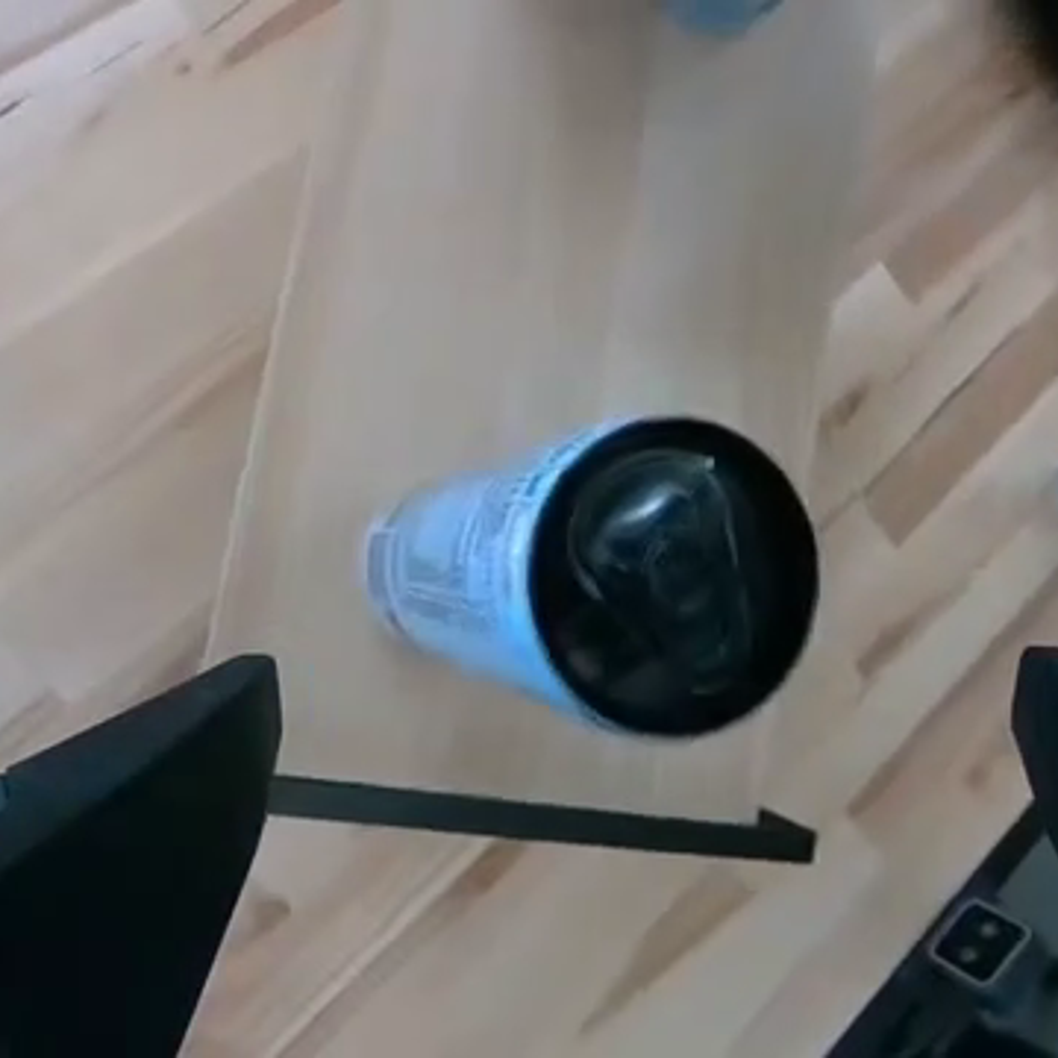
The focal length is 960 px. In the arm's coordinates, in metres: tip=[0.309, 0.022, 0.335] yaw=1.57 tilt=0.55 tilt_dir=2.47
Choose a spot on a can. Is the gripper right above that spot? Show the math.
Can: at (598, 571)
Going straight down, the gripper lands at: (500, 673)
Offset right in the picture ≈ 0.014 m
Offset up in the picture ≈ 0.017 m
Picture right, in the arm's axes = (cos(yaw), sin(yaw)) = (cos(1.57), sin(1.57)) = (0.001, 1.000)
Picture up, in the arm's axes = (-sin(yaw), cos(yaw)) = (-1.000, 0.001)
Move = offset right × picture right + offset up × picture up = 0.014 × (0.001, 1.000) + 0.017 × (-1.000, 0.001) = (-0.017, 0.014) m
Goal = tip + move = (0.309, 0.022) + (-0.017, 0.014) = (0.292, 0.036) m
Distance to move = √((-0.017)² + 0.014²) = 0.022 m
Lined up (within 0.02 m)? 0.022 ≥ 0.02, so no
